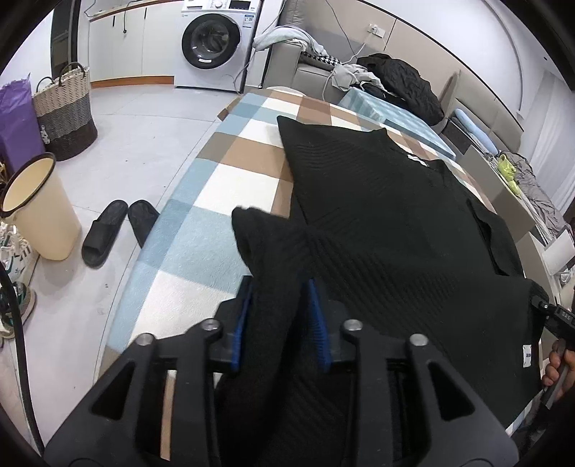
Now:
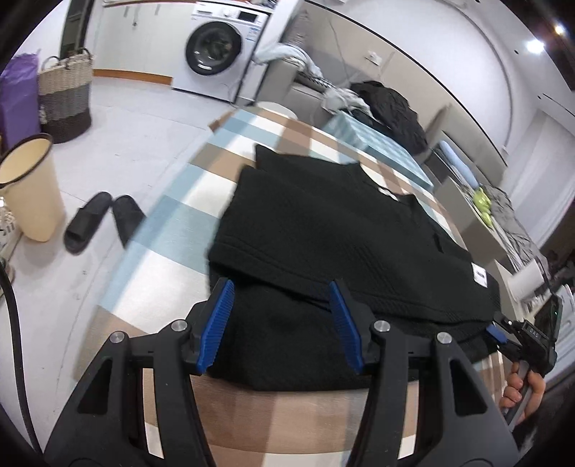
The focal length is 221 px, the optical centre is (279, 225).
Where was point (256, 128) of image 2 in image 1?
[268, 110]
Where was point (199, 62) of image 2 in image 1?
[199, 56]
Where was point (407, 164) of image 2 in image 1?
[427, 135]
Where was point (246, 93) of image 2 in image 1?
[252, 81]
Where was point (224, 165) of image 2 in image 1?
[238, 154]
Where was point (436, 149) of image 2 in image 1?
[452, 118]
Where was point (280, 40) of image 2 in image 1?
[278, 23]
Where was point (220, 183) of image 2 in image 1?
[236, 174]
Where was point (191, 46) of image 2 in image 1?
[187, 43]
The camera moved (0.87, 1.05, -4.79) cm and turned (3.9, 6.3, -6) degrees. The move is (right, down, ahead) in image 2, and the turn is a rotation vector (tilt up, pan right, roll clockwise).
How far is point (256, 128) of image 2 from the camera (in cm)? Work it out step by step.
Same point in image 1: (268, 110)
Lens distortion: too large to triangulate
Estimated depth ≈ 40.4 cm
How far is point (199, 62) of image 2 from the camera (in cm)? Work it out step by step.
Same point in image 1: (199, 56)
Lens distortion: too large to triangulate
Estimated depth ≈ 149.7 cm
